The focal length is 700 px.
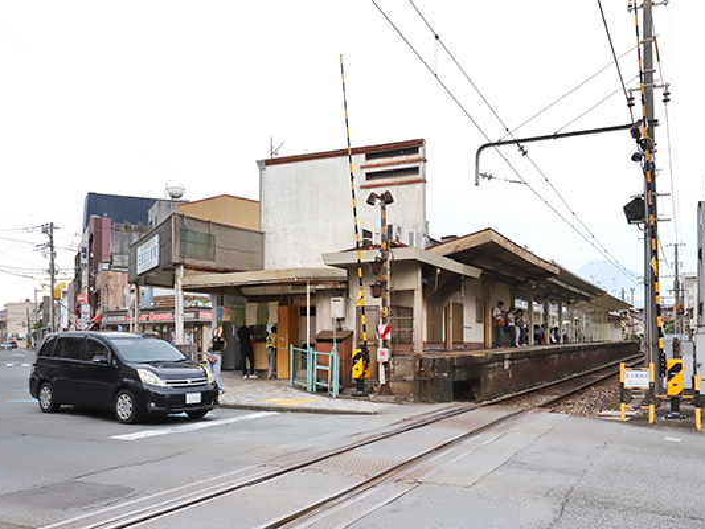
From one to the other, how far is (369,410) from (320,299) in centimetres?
572

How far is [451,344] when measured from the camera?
20.9 meters

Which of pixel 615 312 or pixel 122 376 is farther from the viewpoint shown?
pixel 615 312

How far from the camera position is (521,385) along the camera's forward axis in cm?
2219

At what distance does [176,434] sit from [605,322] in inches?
2425

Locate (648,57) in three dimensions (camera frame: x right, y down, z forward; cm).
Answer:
(661, -462, 1549)

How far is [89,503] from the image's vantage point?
6401 mm

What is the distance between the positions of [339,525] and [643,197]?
41.0 feet

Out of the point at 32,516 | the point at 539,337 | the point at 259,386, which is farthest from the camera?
the point at 539,337

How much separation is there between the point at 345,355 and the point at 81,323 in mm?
36403

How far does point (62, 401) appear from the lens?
1340 cm

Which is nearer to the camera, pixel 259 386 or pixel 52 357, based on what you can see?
pixel 52 357

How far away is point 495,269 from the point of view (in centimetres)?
2339

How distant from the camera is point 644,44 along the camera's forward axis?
15505mm

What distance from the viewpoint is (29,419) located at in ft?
41.0

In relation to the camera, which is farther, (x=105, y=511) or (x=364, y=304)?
(x=364, y=304)

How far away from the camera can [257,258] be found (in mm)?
25230

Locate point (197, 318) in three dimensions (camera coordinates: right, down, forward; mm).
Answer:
(-9734, 3372, 44266)

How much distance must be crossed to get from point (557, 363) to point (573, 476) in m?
21.9

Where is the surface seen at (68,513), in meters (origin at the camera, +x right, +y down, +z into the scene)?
(-2.43, 2.13, 6.03)

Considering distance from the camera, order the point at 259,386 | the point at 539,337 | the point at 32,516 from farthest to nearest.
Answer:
the point at 539,337
the point at 259,386
the point at 32,516

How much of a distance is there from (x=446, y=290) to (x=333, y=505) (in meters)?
14.2

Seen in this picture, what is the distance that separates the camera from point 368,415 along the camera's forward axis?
13.3 metres
